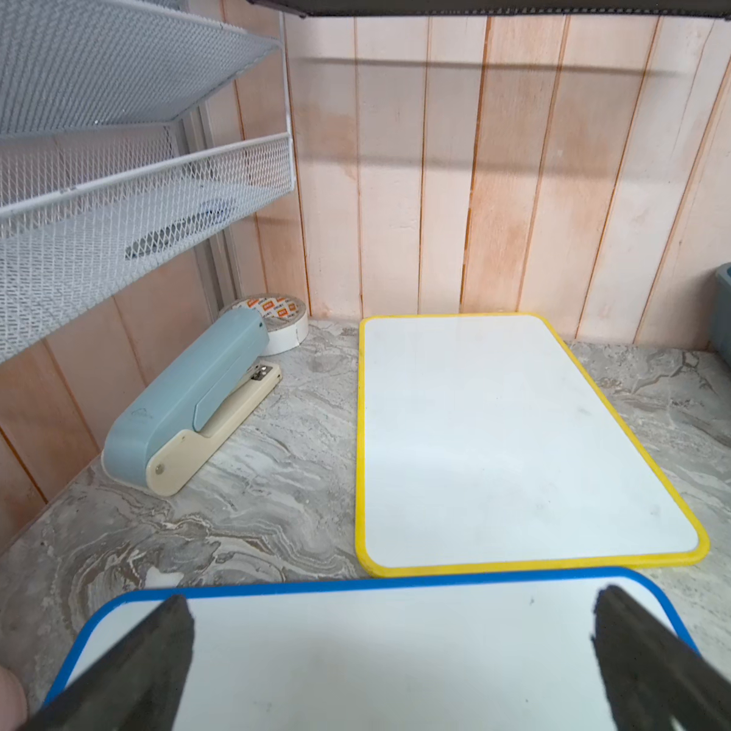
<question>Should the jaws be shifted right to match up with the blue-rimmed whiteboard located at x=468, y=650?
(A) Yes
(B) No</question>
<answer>A</answer>
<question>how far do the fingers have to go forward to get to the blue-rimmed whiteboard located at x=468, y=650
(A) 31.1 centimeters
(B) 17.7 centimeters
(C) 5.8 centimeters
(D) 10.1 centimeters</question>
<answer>C</answer>
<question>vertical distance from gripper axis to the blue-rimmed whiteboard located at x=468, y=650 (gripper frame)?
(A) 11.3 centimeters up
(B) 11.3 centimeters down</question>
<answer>B</answer>
